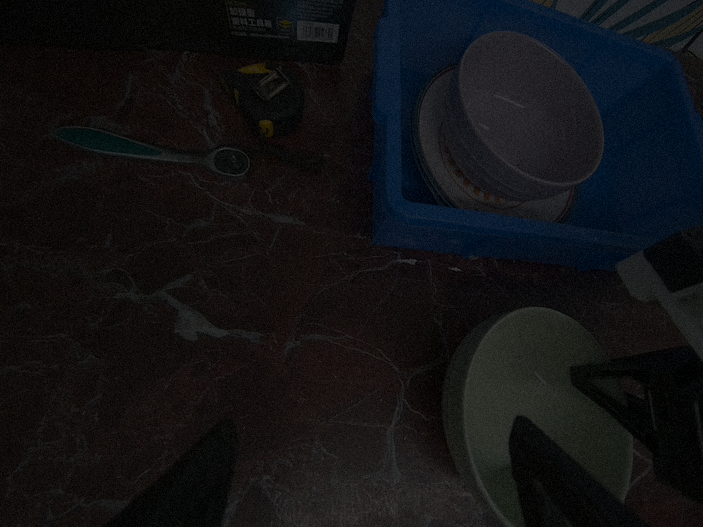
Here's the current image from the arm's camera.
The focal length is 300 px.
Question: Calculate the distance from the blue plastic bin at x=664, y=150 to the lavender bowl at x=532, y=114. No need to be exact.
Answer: ~176 millimetres

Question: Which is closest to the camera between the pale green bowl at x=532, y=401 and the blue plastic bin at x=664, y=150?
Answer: the pale green bowl

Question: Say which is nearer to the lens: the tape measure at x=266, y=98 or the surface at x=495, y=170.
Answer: the surface at x=495, y=170

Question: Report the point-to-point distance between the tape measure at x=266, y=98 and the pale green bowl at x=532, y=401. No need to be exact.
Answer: ~366 millimetres

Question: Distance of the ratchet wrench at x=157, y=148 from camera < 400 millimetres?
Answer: yes

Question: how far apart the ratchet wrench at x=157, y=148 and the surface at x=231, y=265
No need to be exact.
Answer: ~116 millimetres

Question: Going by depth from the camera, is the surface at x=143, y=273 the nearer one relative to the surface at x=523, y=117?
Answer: yes

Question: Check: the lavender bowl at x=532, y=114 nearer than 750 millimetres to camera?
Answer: yes

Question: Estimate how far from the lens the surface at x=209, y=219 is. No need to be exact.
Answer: ~274 millimetres

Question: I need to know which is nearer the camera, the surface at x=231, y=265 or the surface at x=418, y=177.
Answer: the surface at x=231, y=265

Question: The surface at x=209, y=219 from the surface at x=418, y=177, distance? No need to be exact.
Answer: ~211 millimetres

